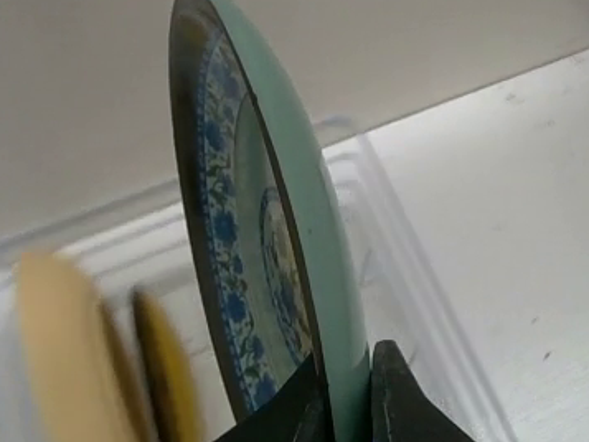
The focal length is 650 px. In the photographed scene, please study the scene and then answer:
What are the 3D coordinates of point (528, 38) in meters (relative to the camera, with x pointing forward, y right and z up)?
(0.573, 0.209, 0.163)

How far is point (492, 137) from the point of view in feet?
1.887

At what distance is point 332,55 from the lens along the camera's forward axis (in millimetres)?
517

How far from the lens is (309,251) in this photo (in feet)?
0.365

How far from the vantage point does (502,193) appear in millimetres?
545

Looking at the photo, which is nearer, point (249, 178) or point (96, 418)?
point (249, 178)

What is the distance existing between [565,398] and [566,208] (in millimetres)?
164

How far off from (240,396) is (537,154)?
415mm

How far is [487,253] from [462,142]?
11.2 centimetres

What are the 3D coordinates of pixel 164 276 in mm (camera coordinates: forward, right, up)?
(561, -107, -47)

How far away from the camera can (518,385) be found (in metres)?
0.464

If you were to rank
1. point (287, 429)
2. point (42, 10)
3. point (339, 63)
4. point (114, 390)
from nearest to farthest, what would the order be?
1. point (287, 429)
2. point (114, 390)
3. point (42, 10)
4. point (339, 63)

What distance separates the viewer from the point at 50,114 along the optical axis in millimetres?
482

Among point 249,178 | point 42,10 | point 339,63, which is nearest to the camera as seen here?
point 249,178

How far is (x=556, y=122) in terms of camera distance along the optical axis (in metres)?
0.572

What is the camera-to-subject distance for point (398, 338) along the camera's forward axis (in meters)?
0.498

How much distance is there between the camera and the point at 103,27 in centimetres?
43.8

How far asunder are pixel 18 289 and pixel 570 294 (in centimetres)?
38.4

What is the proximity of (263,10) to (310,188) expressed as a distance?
37.6 cm

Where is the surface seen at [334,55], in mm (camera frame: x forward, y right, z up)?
(518, 32, 128)

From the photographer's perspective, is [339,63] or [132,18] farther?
[339,63]

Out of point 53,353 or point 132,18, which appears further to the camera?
point 132,18

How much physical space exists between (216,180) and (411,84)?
39.2cm
